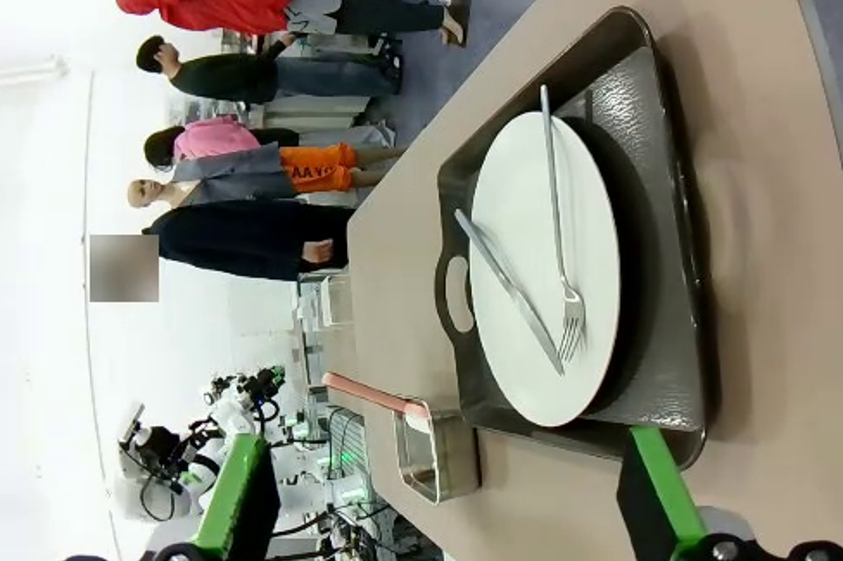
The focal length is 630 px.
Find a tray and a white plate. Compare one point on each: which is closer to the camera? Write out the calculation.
Tray: at (621, 107), depth: about 41.7 cm
White plate: at (513, 220), depth: about 55.3 cm
Depths: 41.7 < 55.3
Closer: tray
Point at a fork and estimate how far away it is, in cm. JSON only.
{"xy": [574, 304], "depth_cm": 46.9}
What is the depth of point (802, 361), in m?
0.289
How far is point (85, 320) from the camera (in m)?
4.355
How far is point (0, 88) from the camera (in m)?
4.277
